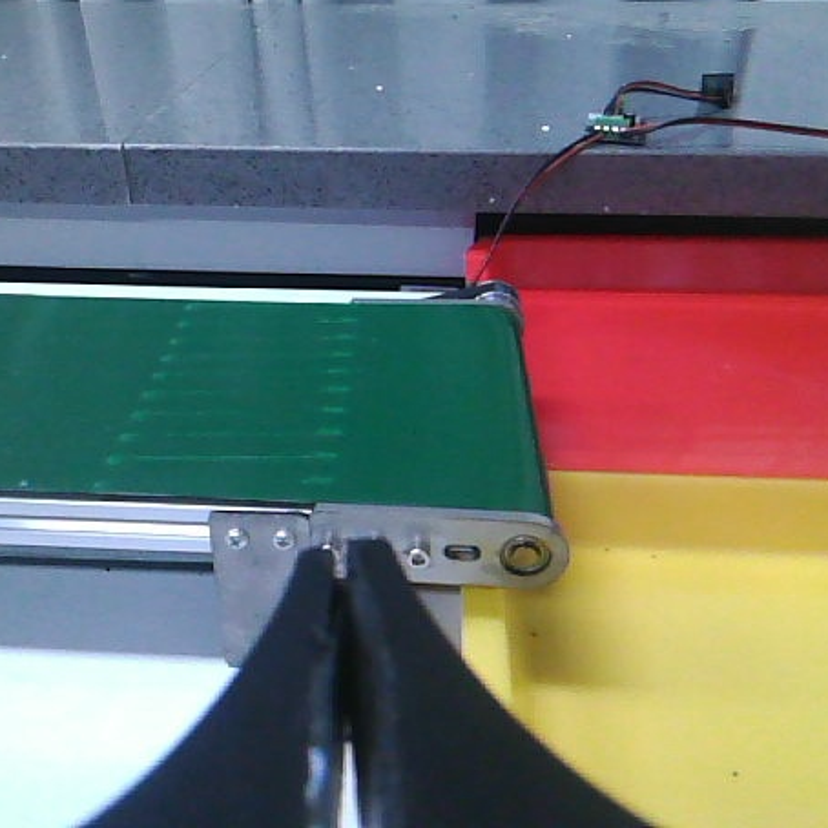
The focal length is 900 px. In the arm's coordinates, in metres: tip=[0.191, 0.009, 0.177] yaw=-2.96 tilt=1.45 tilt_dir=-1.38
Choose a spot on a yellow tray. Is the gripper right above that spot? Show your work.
Yellow tray: pixel (708, 646)
Spot straight below the gripper: below the picture
Offset right in the picture ≈ 0.121 m
Offset up in the picture ≈ 0.155 m
Picture right, in the arm's axes = (cos(yaw), sin(yaw)) = (cos(-2.96), sin(-2.96)) = (-0.984, -0.181)
Picture up, in the arm's axes = (-sin(yaw), cos(yaw)) = (0.181, -0.984)
Move = offset right · picture right + offset up · picture up = 0.121 · (-0.984, -0.181) + 0.155 · (0.181, -0.984) = (-0.091, -0.174) m
Goal = tip + move = (0.191, 0.009) + (-0.091, -0.174) = (0.100, -0.165) m
Length of the move = √((-0.091)² + (-0.174)²) = 0.196 m
Lined up (within 0.02 m)? 0.196 ≥ 0.02, so no
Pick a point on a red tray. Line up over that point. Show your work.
Red tray: pixel (726, 363)
Spot straight below the gripper: below the picture
Offset right in the picture ≈ 0.200 m
Offset up in the picture ≈ 0.354 m
Picture right, in the arm's axes = (cos(yaw), sin(yaw)) = (cos(-2.96), sin(-2.96)) = (-0.984, -0.181)
Picture up, in the arm's axes = (-sin(yaw), cos(yaw)) = (0.181, -0.984)
Move = offset right · picture right + offset up · picture up = 0.200 · (-0.984, -0.181) + 0.354 · (0.181, -0.984) = (-0.133, -0.385) m
Goal = tip + move = (0.191, 0.009) + (-0.133, -0.385) = (0.058, -0.376) m
Length of the move = √((-0.133)² + (-0.385)²) = 0.407 m
Lined up before the move (within 0.02 m)? 0.407 ≥ 0.02, so no
